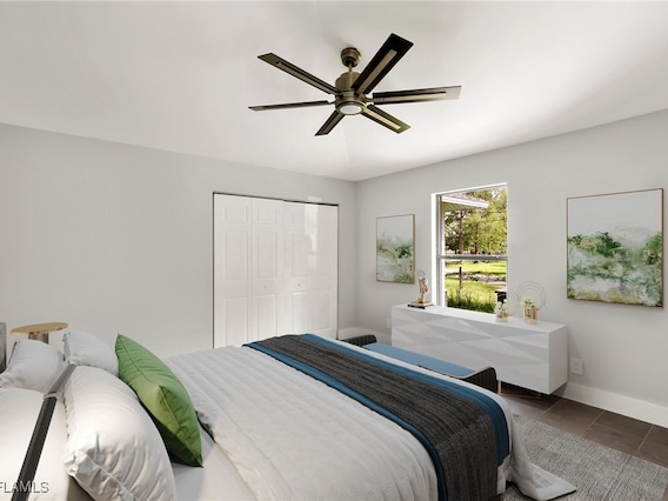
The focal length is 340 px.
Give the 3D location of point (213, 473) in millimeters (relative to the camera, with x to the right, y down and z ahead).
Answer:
(-447, 830, 1270)

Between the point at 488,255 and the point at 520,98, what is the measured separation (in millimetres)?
1819

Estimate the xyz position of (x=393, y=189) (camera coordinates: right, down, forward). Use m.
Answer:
(0.88, -0.89, 4.95)

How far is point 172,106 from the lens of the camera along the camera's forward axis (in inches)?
118

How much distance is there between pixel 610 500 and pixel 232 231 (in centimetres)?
405

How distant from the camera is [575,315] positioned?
314 centimetres

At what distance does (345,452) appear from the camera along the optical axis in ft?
4.18

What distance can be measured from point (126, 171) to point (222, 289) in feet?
5.39

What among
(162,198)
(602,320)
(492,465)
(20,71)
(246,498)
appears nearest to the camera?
(246,498)

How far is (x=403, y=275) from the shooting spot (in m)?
4.77

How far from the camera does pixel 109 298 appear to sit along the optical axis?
3442 millimetres

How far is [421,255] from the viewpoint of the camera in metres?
4.57

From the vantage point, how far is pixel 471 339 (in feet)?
11.3

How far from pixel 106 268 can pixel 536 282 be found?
437 cm

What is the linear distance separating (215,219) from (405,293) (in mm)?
2723

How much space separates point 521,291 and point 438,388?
230 centimetres

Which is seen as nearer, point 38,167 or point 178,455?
point 178,455

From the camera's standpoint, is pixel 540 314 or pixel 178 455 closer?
pixel 178 455

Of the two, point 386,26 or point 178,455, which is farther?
point 386,26

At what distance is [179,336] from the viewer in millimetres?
3847

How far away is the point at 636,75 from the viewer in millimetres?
2291

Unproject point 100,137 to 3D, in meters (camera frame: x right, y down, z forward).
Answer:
(-2.29, -1.12, 3.38)

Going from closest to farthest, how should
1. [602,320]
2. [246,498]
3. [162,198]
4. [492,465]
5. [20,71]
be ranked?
[246,498] → [492,465] → [20,71] → [602,320] → [162,198]
